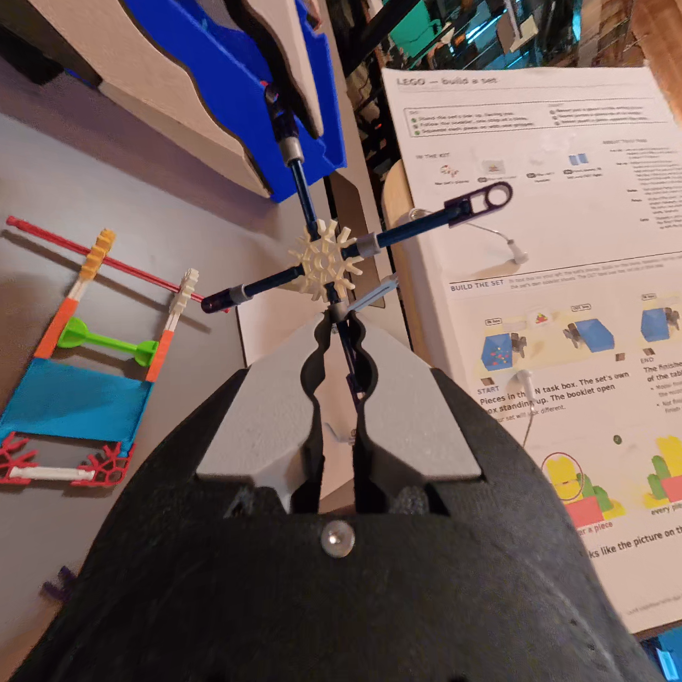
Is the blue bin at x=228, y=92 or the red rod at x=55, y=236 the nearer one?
red rod
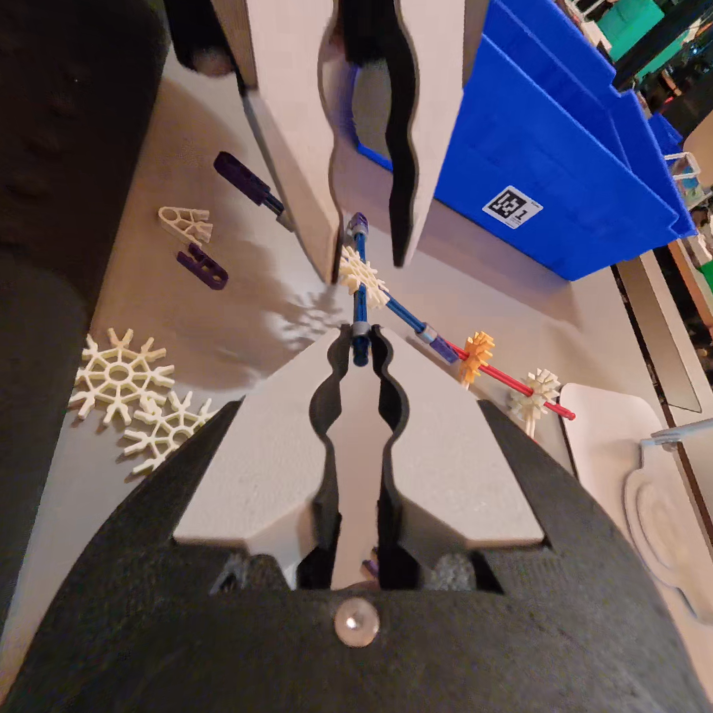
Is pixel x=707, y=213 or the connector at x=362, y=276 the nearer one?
connector at x=362, y=276
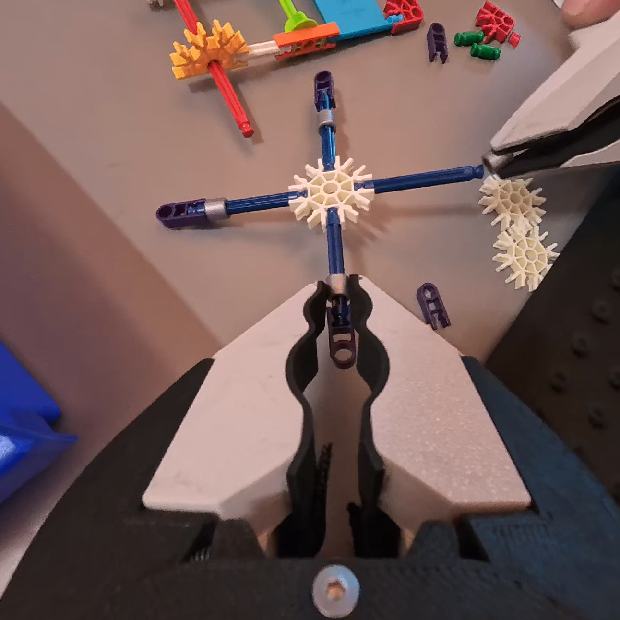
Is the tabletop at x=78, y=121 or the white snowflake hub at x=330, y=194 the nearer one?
white snowflake hub
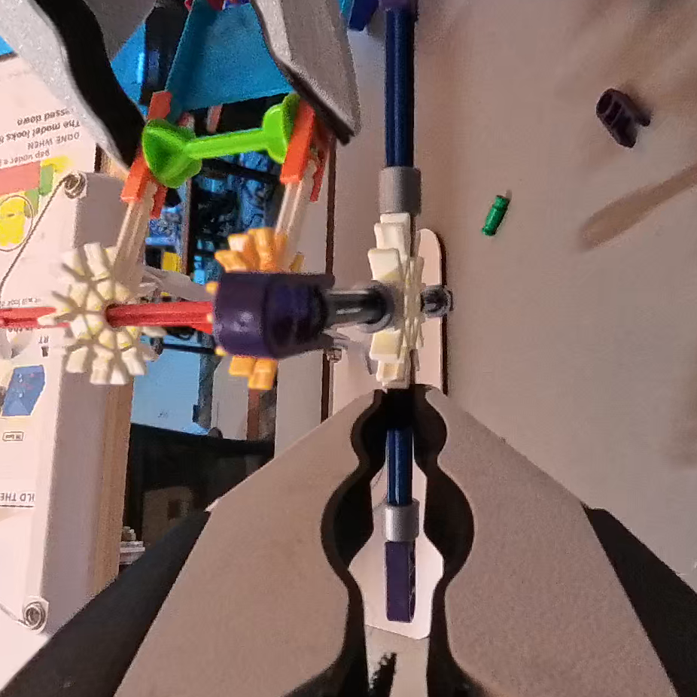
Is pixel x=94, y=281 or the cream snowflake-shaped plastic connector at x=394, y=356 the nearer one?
cream snowflake-shaped plastic connector at x=394, y=356
